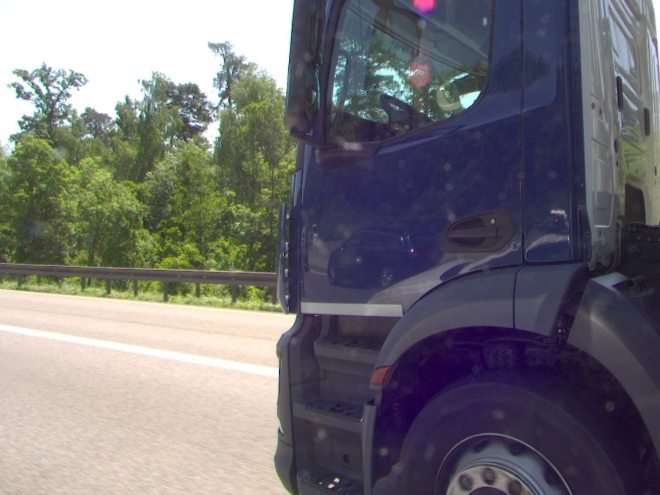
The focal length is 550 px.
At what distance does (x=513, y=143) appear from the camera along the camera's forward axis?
1.98 metres

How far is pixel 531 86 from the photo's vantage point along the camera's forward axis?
195cm

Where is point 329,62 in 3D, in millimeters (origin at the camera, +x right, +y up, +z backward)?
(4, 680, -2129)

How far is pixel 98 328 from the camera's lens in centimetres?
1024

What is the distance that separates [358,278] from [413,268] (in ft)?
1.01

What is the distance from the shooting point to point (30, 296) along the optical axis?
16519mm

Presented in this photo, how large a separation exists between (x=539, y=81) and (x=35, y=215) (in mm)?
46399

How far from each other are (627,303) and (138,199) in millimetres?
34893

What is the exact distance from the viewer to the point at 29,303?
1455 centimetres

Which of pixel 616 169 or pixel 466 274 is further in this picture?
pixel 466 274

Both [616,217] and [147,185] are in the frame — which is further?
[147,185]

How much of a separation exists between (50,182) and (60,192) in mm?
1072

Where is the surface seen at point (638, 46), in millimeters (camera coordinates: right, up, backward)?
(1222, 769, -2048)

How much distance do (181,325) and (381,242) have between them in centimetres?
855

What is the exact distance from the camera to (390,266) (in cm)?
235

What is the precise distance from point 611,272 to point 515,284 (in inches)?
12.7

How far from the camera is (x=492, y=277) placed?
80.0 inches

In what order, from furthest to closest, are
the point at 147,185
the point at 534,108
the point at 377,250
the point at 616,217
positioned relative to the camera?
the point at 147,185, the point at 377,250, the point at 534,108, the point at 616,217

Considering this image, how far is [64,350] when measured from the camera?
27.1 feet

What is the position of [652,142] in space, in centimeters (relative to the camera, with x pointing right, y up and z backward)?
(141, 44, -226)

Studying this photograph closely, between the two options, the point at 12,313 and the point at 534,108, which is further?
the point at 12,313

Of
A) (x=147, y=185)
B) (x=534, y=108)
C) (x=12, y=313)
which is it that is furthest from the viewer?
(x=147, y=185)

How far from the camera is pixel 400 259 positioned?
7.60 ft
